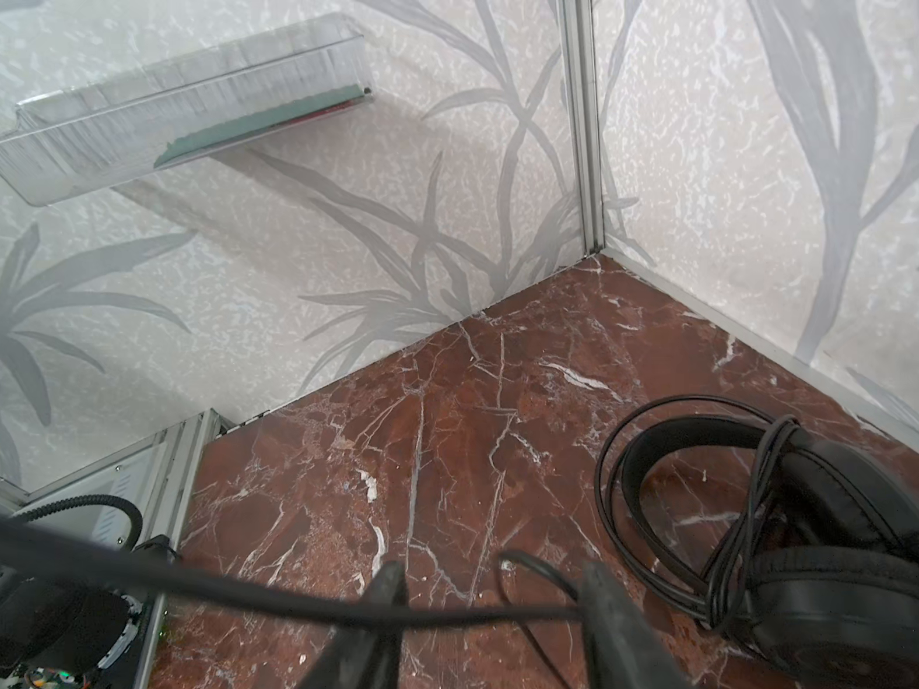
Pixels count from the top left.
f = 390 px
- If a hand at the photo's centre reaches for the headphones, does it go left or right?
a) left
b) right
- b)
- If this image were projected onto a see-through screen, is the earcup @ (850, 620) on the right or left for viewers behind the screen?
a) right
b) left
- b)
